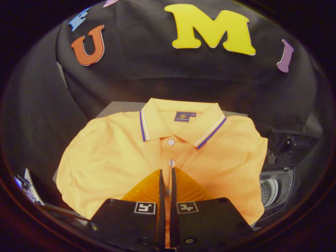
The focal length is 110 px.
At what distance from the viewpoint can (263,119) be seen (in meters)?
0.607

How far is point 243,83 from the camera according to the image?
1.508 ft

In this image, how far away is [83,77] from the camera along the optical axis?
593 millimetres

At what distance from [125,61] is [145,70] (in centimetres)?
14.0

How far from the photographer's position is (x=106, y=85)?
2.106 ft

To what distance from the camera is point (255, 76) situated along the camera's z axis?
1.307 feet

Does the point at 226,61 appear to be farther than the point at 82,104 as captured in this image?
No

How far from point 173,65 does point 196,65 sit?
11.1 centimetres

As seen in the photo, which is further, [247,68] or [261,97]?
[261,97]

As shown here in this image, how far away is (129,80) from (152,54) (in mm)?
238

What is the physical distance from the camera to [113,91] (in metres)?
0.685

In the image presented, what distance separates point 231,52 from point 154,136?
1.755 feet

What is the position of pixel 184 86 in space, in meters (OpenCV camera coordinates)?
(0.088, -0.245, 0.567)

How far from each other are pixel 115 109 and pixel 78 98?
86.1cm

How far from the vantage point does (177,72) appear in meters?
0.508

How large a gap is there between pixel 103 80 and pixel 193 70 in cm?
57.0

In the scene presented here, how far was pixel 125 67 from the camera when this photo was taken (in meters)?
0.523

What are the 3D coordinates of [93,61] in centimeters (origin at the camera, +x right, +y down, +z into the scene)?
(-48.2, -47.6, 48.5)

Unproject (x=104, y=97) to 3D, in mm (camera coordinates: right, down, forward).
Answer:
(-479, -248, 741)

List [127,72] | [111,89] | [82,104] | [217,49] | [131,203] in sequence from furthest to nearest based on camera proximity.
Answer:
[82,104] → [111,89] → [127,72] → [217,49] → [131,203]

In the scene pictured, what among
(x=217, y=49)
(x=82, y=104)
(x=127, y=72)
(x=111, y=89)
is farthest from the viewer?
(x=82, y=104)

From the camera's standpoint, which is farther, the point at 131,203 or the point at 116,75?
the point at 116,75

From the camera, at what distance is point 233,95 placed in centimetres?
54.2
